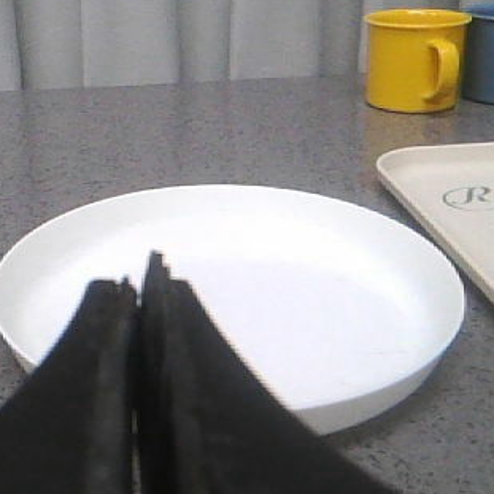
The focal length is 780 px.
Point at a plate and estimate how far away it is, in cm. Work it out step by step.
Location: (340, 307)
Endpoints: (13, 248), (449, 341)
Size in pixels = sqrt((449 - 13)^2 + (341 - 248)^2) = 446 px
Actual size ≈ 18.0 cm
Distance = focal length * actual size / size in pixels = 780 * 18.0 / 446 = 31.5 cm
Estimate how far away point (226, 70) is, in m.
0.735
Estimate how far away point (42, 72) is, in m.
0.726
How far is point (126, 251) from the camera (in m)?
0.376
